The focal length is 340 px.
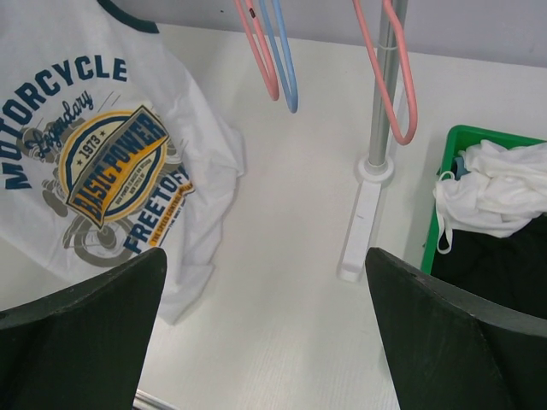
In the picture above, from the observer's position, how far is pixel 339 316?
1.535 feet

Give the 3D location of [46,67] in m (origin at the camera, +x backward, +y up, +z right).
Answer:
(-0.362, 0.154, -0.248)

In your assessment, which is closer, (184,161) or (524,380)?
(524,380)

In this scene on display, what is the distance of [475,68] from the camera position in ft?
2.003

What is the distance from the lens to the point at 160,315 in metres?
0.503

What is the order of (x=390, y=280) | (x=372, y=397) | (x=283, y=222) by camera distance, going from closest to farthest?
(x=390, y=280) → (x=372, y=397) → (x=283, y=222)

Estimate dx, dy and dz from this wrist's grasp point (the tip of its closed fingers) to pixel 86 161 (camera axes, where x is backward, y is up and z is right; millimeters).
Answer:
(-263, 78, -228)

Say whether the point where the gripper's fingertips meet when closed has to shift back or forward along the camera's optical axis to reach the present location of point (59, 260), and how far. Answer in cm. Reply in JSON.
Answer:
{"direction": "forward", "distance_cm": 24.3}

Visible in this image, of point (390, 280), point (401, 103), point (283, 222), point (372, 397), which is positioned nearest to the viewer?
point (390, 280)

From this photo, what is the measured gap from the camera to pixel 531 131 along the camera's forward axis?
54.3 centimetres

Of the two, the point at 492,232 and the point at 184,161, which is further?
the point at 184,161

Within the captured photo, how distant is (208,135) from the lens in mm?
551

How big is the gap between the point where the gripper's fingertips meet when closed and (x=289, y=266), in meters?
0.366

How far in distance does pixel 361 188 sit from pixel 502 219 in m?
0.192

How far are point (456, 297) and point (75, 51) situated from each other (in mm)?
451

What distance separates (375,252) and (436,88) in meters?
0.582

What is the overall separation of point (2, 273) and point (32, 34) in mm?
430

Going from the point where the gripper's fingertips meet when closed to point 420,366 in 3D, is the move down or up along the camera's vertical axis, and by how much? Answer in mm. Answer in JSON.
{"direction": "down", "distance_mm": 26}

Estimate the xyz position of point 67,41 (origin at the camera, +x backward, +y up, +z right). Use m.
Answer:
(-0.373, 0.188, -0.232)

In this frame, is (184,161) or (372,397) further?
(184,161)

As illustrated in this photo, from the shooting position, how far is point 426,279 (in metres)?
0.104

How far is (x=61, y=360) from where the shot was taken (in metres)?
0.075

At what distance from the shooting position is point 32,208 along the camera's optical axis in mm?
364

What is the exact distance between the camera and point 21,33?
339 millimetres

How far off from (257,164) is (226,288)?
0.220 metres

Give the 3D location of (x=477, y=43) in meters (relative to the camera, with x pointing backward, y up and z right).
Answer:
(-0.603, 0.299, 0.371)

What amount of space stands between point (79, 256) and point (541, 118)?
73.0 centimetres
